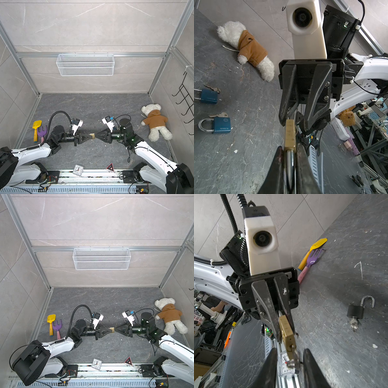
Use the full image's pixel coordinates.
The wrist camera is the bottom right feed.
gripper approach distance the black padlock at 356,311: 0.15 metres
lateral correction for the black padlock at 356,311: 0.16 metres right
